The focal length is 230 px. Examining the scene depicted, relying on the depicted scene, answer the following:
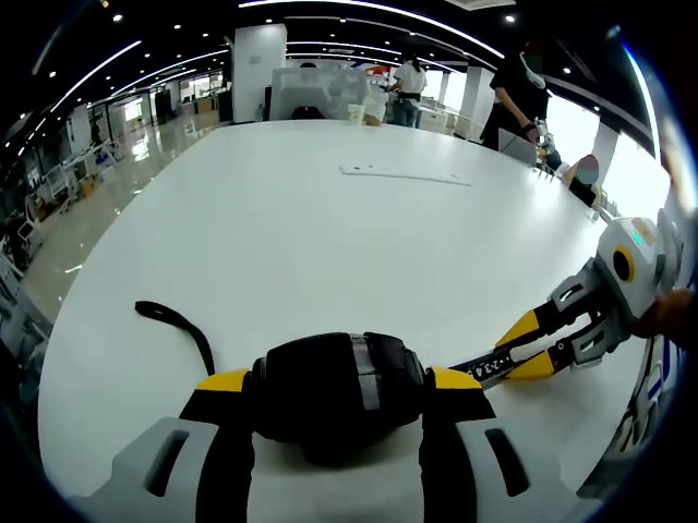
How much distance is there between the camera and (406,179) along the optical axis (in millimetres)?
417

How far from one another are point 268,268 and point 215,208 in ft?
0.529

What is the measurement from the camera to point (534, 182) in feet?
2.265

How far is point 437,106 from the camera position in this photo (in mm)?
4516

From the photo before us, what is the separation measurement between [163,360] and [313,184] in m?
0.326

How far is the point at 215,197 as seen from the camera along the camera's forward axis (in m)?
0.319

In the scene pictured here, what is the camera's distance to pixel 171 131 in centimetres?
313.9

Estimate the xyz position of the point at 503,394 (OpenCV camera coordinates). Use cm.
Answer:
(13.9, 11.3, 14.2)

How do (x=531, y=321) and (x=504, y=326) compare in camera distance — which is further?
(x=504, y=326)

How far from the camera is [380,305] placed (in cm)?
20.4

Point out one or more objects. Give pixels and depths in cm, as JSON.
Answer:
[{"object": "tape measure", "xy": [338, 384], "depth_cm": 7.4}]

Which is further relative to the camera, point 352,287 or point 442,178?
point 442,178

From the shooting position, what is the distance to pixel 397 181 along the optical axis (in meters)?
0.404

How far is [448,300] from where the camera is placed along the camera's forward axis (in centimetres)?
21.5

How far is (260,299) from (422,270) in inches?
6.62

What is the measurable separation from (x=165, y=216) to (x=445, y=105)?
668.9 cm

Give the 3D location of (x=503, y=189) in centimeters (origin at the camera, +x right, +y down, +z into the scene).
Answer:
(43.3, -21.0, 49.5)

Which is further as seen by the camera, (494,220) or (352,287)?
(494,220)
